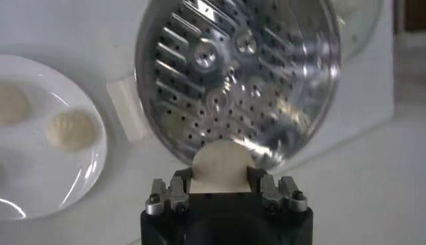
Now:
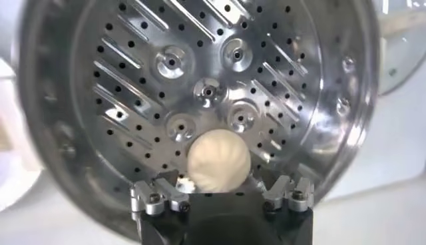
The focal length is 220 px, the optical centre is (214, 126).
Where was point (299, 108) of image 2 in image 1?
[293, 73]
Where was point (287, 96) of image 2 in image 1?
[283, 66]
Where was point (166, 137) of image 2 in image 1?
[207, 109]
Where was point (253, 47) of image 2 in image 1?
[256, 36]
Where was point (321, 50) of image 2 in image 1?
[301, 30]
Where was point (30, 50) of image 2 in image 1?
[139, 58]
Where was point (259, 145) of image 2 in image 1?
[270, 105]
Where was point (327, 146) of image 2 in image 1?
[317, 94]
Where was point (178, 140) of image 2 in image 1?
[215, 110]
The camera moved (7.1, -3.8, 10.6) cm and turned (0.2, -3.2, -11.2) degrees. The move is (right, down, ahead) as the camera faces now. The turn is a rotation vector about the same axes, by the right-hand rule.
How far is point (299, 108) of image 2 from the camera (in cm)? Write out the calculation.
In image 1: (293, 73)
Lens distortion: small
With the camera's turn undone = (293, 73) rotated by (-0.2, 3.2, 11.2) degrees = (316, 91)
Parallax in x = 316 - 299 = 17 px
Pixels from centre = 316 - 214 = 102 px
Depth = (focal length × move right - pixels from centre × move ahead) / parallax = (220 × 7.1 - 102 × 10.6) / 17 = (1562 - 1081.2) / 17 = 480.8 / 17 = 28.3 cm
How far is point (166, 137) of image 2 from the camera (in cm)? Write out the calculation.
In image 1: (207, 109)
Lens distortion: small
With the camera's turn undone = (207, 109) rotated by (-0.2, 3.2, 11.2) degrees = (223, 110)
Parallax in x = 223 - 166 = 57 px
Pixels from centre = 223 - 214 = 9 px
Depth = (focal length × move right - pixels from centre × move ahead) / parallax = (220 × 7.1 - 9 × 10.6) / 57 = (1562 - 95.4) / 57 = 1466.6 / 57 = 25.7 cm
